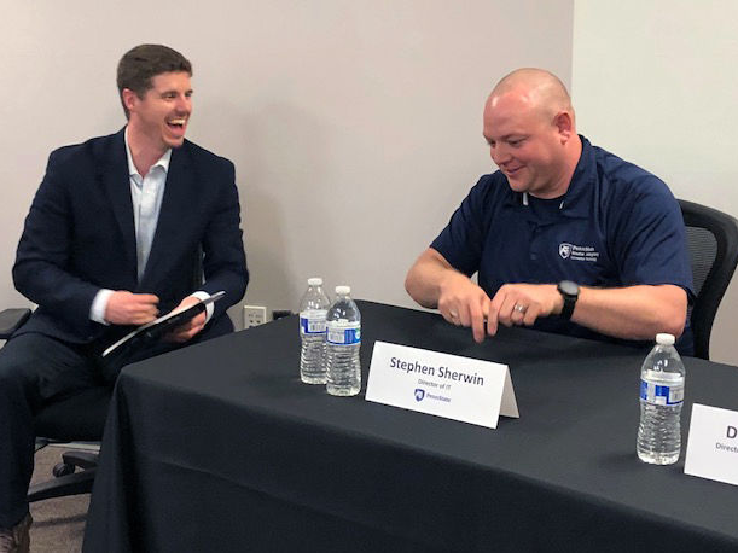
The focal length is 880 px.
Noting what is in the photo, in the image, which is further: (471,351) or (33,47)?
(33,47)

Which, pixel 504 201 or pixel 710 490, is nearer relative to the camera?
pixel 710 490

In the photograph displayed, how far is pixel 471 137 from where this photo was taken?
9.13 feet

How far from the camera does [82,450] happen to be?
305 centimetres

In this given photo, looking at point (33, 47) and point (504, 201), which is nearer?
point (504, 201)

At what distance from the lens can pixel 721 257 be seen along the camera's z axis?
201 centimetres

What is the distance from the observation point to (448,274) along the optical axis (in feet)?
6.83

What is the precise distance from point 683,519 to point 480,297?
2.56 feet

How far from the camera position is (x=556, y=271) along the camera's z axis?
206 cm

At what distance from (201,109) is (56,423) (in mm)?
1331

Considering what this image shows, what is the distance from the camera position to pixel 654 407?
4.28ft

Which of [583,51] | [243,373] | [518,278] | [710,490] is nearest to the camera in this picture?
[710,490]

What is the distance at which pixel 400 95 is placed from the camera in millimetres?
2872

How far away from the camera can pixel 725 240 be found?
2.02 meters

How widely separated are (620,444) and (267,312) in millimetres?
2112

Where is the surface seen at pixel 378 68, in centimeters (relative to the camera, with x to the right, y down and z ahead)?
(3, -69, 289)

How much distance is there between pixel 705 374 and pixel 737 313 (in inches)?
39.1

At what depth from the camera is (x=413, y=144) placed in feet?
9.45

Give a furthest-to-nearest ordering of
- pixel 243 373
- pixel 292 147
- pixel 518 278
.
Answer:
pixel 292 147 → pixel 518 278 → pixel 243 373

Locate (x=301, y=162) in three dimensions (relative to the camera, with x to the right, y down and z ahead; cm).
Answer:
(-24, -40, 309)

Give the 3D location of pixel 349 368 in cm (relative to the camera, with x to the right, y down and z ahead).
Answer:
(-3, 17, 158)

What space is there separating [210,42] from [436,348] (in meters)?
1.80

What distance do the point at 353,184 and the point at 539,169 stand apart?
1.10m
